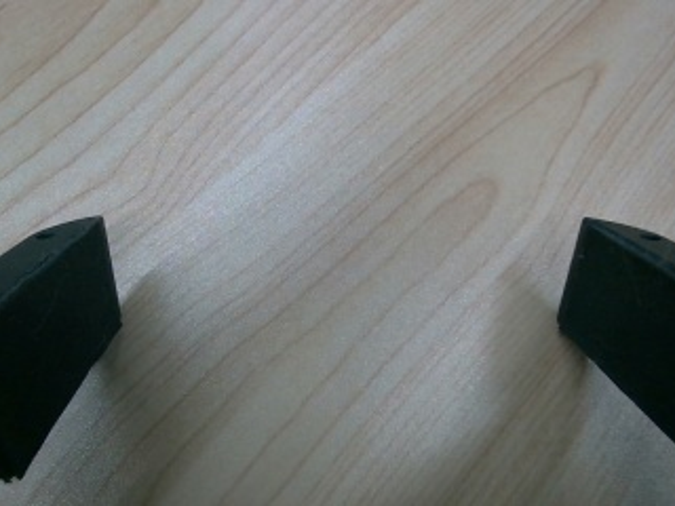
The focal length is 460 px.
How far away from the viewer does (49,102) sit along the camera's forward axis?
0.111m

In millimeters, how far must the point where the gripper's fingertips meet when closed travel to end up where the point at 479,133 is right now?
48

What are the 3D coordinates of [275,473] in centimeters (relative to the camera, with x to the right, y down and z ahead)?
(-1.2, 4.1, 8.5)

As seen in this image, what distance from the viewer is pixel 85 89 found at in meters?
0.113

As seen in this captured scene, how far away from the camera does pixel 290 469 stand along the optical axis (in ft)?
0.279

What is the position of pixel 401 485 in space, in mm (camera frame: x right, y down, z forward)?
(12, 43, 85)

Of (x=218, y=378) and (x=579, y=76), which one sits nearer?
(x=218, y=378)

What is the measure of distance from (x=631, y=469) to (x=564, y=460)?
1.3 centimetres

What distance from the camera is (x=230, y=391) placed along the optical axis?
89 millimetres

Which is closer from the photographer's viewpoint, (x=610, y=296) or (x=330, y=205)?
(x=610, y=296)

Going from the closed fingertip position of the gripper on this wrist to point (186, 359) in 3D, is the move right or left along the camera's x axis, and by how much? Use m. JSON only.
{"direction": "left", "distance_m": 0.034}

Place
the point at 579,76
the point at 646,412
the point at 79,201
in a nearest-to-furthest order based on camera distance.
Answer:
the point at 646,412 → the point at 79,201 → the point at 579,76

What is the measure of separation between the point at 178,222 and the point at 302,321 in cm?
3.6

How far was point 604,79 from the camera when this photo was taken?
125mm

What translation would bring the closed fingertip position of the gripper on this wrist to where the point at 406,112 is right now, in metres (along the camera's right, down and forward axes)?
(0.014, -0.042, 0.004)

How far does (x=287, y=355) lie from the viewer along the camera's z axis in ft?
0.304

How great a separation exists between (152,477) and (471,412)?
6.2 centimetres

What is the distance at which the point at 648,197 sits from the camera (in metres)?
0.112

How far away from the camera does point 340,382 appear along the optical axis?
9.1 cm

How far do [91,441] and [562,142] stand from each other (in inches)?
4.92

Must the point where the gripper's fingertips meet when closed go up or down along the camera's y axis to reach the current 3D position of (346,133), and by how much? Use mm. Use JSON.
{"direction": "up", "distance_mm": 36}

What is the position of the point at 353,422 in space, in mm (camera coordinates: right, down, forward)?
(3, 33, 89)

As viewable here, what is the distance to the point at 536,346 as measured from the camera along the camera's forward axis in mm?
97

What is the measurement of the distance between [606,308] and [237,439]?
0.228ft

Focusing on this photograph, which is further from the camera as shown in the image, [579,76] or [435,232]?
[579,76]

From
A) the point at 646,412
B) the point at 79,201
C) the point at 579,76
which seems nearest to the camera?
the point at 646,412

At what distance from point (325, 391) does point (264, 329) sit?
17 mm
